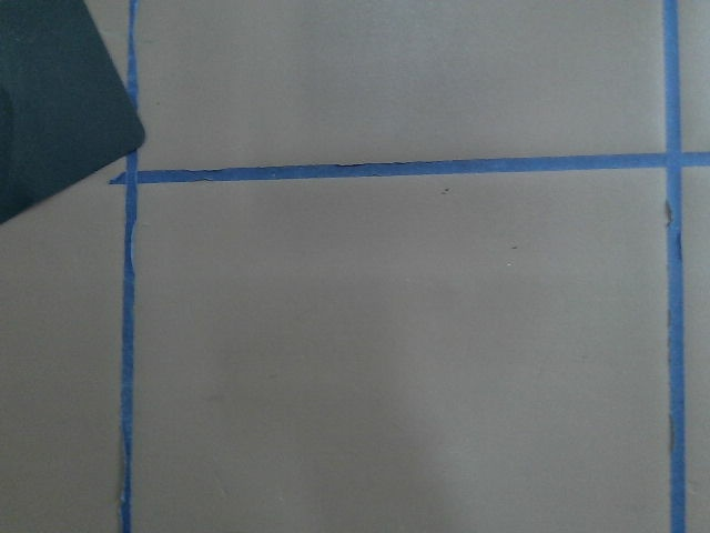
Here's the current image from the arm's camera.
Query: Range to point (460,83)?
(1) 21 centimetres
(2) 38 centimetres
Result: (2)
Query: At what distance from the camera does point (537,58) appear?
(1) 37 centimetres
(2) 64 centimetres
Result: (1)
Query: distance from camera to point (266,278)?
(1) 125 centimetres
(2) 70 centimetres
(3) 225 centimetres
(4) 39 centimetres
Result: (4)
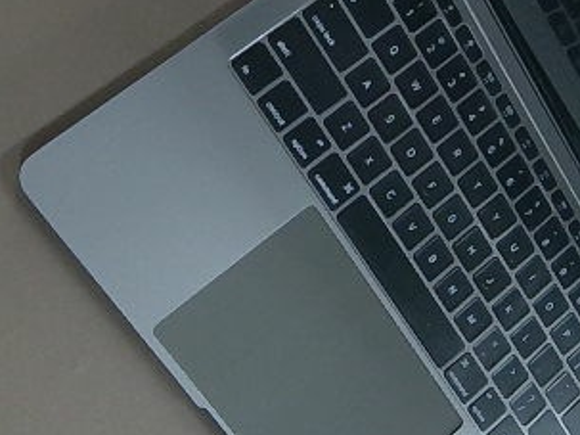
Query: Range to point (519,29)?
(1) 84 centimetres
(2) 39 centimetres
(3) 18 centimetres
Result: (2)
Query: At what distance from the camera does point (8,217) appear?
(1) 13 centimetres
(2) 36 centimetres
(3) 8 centimetres
(4) 22 centimetres
Result: (2)
Query: distance from camera to point (100,340)?
(1) 37 centimetres
(2) 70 centimetres
(3) 246 centimetres
(4) 132 centimetres
Result: (1)
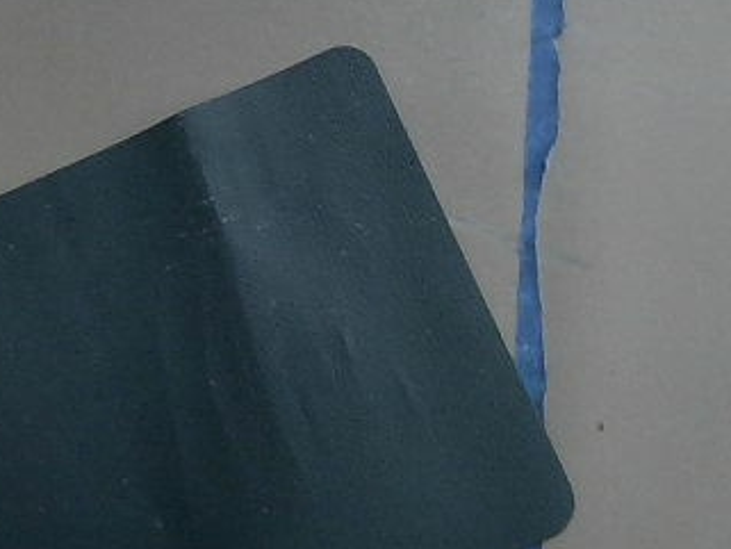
Query: Range to point (158,345)?
(1) 32 centimetres
(2) 19 centimetres
(3) 11 centimetres
(4) 6 centimetres
Result: (1)
Query: At what distance from the camera does point (135,35) appear?
(1) 20 centimetres
(2) 55 centimetres
(3) 33 centimetres
Result: (3)
Query: distance from camera to point (51,3)?
(1) 150 centimetres
(2) 16 centimetres
(3) 34 centimetres
(4) 71 centimetres
Result: (3)
